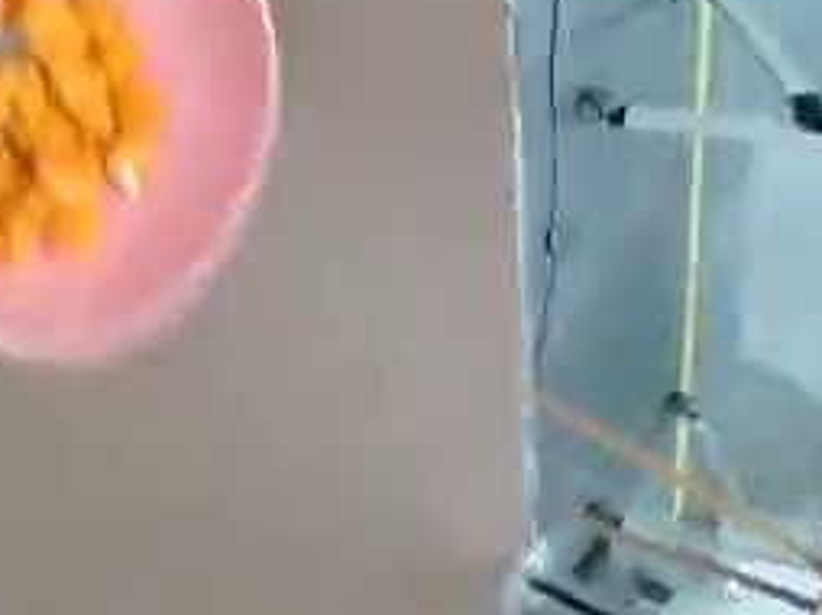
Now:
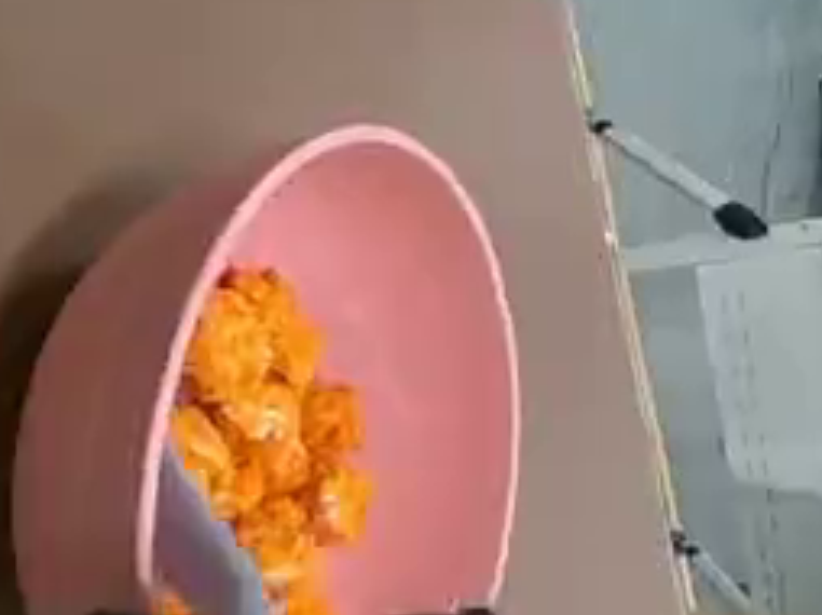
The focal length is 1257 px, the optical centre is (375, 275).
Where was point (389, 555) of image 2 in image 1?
[159, 210]
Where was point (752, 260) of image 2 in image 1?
[813, 154]
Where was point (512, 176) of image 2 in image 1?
out of view
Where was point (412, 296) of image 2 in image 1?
[214, 30]
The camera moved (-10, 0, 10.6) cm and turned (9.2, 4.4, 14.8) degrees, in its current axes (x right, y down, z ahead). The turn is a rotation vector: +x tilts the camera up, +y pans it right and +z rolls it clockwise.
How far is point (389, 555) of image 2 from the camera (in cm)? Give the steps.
Same point in image 1: (159, 210)
Lens distortion: small
Corrected for the turn = (159, 210) rotated by (-9.2, -4.4, -14.8) degrees = (73, 483)
Disparity in x = 73 - 389 = -316 px
Pixels from centre = 73 - 375 = -302 px
Depth = (focal length * move right - pixels from centre * move ahead) / disparity = (1257 * (-10) - (-302) * 10.6) / (-316) = (-12570 - (-3201.2)) / (-316) = -9368.8 / (-316) = 29.6 cm
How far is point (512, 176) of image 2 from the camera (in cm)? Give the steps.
Same point in image 1: out of view, so can't triangulate
Depth ~ 45.2 cm
